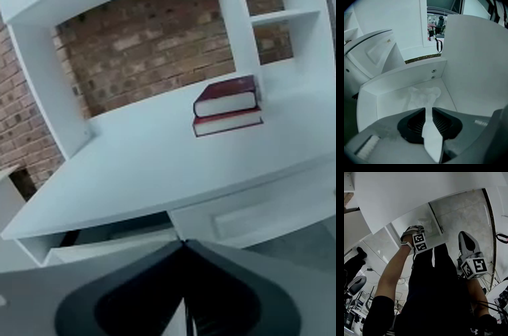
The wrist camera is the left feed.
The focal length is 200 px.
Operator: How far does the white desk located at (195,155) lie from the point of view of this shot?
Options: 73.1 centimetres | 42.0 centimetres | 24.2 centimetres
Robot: 42.0 centimetres
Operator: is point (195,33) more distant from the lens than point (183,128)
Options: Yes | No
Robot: Yes
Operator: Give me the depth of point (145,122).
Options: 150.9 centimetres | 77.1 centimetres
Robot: 77.1 centimetres
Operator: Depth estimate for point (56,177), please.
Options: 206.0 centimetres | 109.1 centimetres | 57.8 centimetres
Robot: 57.8 centimetres
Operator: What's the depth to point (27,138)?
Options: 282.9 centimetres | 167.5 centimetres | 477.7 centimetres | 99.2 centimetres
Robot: 99.2 centimetres
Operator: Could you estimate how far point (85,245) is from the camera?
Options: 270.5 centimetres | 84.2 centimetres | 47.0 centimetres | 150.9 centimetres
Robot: 47.0 centimetres
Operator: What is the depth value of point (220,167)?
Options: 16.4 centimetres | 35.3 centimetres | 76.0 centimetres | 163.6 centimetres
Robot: 35.3 centimetres
